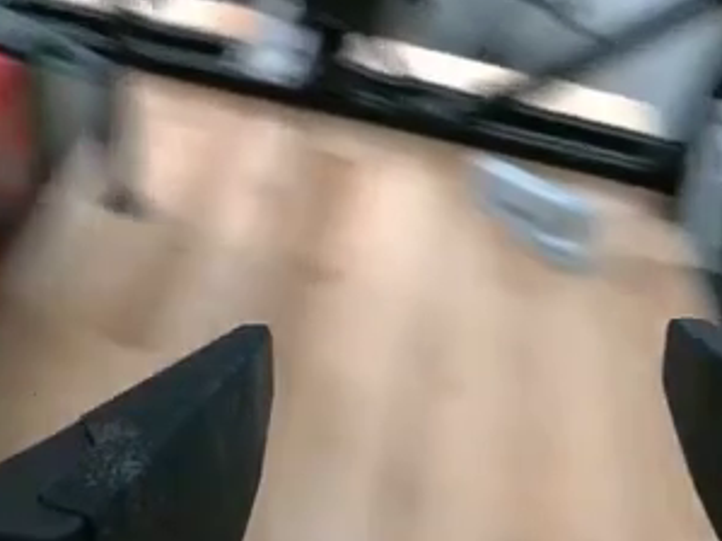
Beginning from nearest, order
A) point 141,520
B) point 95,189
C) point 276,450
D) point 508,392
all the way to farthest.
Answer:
point 141,520 < point 276,450 < point 508,392 < point 95,189

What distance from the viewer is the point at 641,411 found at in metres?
0.561

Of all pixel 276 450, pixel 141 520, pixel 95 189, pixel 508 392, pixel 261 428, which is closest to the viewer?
pixel 141 520

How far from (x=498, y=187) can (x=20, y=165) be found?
1.339 feet

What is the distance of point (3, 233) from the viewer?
0.427 metres

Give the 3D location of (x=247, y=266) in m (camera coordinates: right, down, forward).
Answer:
(-0.086, -0.004, 0.603)

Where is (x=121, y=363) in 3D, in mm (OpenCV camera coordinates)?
(-155, 60, 519)

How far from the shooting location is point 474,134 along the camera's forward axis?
0.774 meters

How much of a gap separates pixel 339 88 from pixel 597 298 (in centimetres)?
32.5

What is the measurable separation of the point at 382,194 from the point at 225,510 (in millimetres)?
614

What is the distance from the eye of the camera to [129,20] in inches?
31.66

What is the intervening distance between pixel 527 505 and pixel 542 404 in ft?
0.271

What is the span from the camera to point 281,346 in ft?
1.806

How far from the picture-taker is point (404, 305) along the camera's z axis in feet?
1.968

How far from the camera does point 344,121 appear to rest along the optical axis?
77.0 cm

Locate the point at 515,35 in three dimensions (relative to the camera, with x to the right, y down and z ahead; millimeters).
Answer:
(530, -807, 2614)

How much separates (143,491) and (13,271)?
39.0cm

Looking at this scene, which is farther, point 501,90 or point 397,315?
point 501,90

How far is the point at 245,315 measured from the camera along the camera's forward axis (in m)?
0.565

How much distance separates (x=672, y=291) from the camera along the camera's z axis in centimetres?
66.6

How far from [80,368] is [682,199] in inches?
22.67

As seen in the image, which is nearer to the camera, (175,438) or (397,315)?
(175,438)

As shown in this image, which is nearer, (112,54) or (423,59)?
(112,54)
